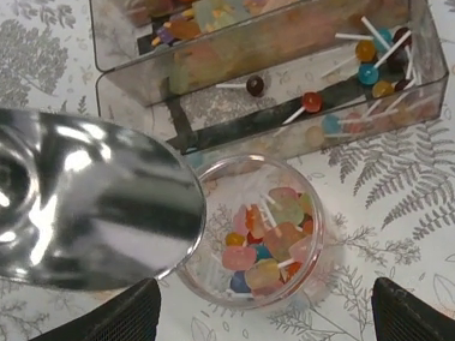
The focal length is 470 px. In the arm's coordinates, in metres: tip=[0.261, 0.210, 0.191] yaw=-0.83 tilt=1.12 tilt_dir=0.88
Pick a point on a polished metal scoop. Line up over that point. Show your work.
Polished metal scoop: pixel (78, 203)
Going straight down, the gripper lands at: (345, 313)
Error right in the picture ~ -0.062 m
Error up in the picture ~ 0.028 m
Picture right, in the arm's axes = (cos(yaw), sin(yaw)) = (cos(-0.83), sin(-0.83)) = (0.675, -0.738)
Picture up, in the arm's axes = (-sin(yaw), cos(yaw)) = (0.738, 0.675)
Move = error right * picture right + error up * picture up = -0.062 * (0.675, -0.738) + 0.028 * (0.738, 0.675) = (-0.021, 0.065) m
New position = tip + move = (0.261, 0.210) + (-0.021, 0.065) = (0.240, 0.275) m
Length of the move = sqrt((-0.021)**2 + 0.065**2) = 0.068 m
Lined up to begin with (within 0.02 m)? 0.068 >= 0.02, so no
